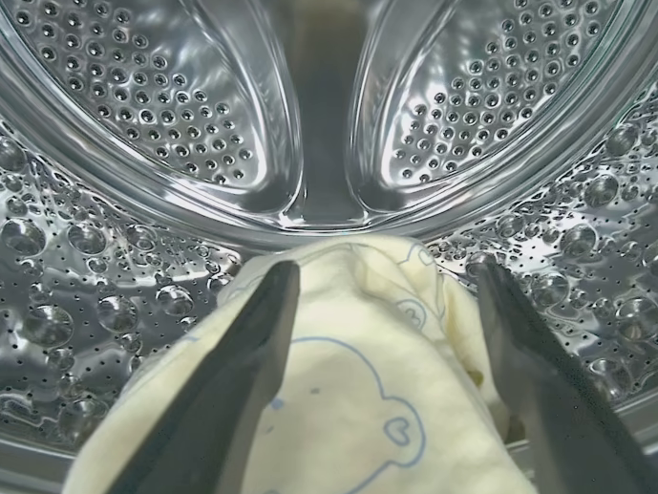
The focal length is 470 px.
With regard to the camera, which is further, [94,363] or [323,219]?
[323,219]

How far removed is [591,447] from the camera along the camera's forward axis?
6.4 cm

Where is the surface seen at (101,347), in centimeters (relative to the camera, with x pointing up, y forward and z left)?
(-5.8, 29.6, 13.1)

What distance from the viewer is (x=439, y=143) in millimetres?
372

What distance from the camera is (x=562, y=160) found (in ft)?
1.152

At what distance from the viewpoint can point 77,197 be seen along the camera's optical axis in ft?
1.135

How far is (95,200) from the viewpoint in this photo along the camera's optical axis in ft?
1.169

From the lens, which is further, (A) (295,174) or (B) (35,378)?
(A) (295,174)

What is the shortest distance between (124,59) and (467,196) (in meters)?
0.279

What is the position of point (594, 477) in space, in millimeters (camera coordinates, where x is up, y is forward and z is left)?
(-31, 61, -36)

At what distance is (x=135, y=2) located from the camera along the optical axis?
11.97 inches

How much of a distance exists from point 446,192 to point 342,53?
0.146 meters

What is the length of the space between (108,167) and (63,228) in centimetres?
6.8

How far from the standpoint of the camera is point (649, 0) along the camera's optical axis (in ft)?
0.955

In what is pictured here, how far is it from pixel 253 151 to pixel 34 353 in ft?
0.636

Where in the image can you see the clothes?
(350, 438)

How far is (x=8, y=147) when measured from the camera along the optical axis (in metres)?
0.317
